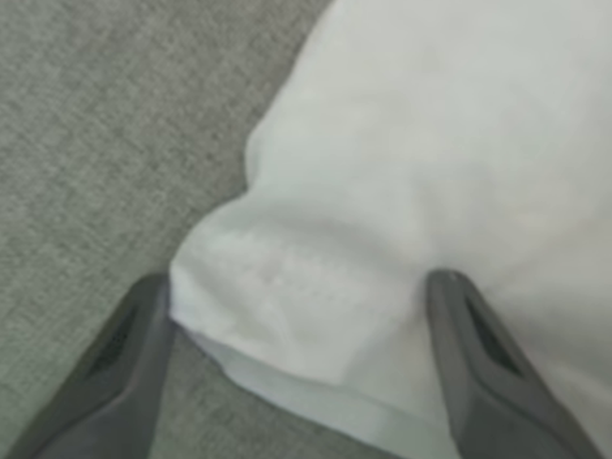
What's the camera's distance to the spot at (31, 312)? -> 9.0 centimeters
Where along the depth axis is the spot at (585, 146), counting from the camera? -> 9.8 centimeters
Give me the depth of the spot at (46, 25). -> 8.7 centimeters
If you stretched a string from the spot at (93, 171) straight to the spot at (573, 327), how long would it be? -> 7.6 centimeters
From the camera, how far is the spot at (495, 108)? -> 9.5 centimeters
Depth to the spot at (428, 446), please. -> 9.2 centimeters
